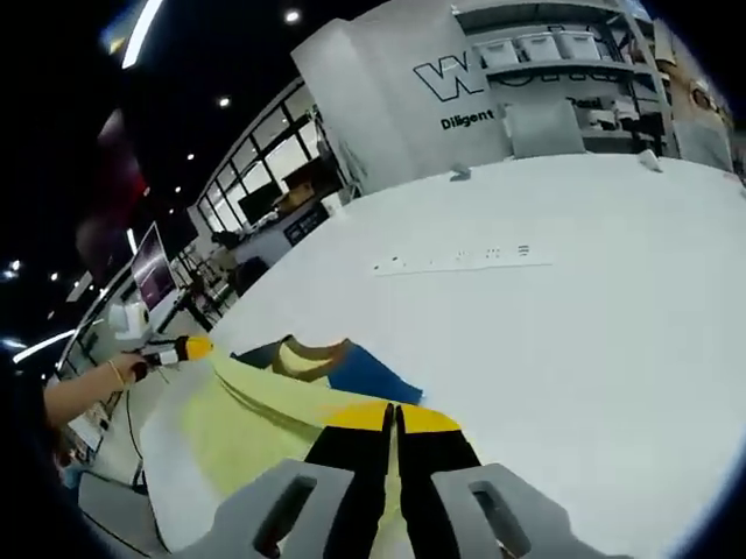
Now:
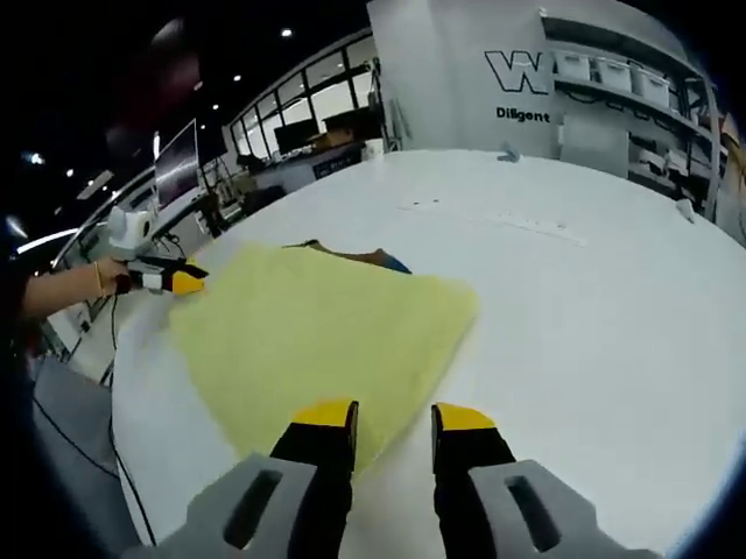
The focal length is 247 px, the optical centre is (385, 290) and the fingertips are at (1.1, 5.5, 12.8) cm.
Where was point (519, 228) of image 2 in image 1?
[482, 270]
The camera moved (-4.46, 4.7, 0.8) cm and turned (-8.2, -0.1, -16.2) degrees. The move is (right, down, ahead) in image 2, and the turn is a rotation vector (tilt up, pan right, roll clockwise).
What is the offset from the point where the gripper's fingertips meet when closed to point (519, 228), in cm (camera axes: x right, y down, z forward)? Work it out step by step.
Same point in image 1: (482, 270)
Lens distortion: too large to triangulate
Depth ≈ 28.1 cm
Right of the camera ≈ 17.4 cm
Down from the camera ≈ -8.1 cm
Offset = (right, down, depth) - fingertips = (17.4, -8.1, 28.1) - (1.1, 5.5, 12.8) = (16.3, -13.6, 15.3) cm
Is that point where the fingertips would close? no
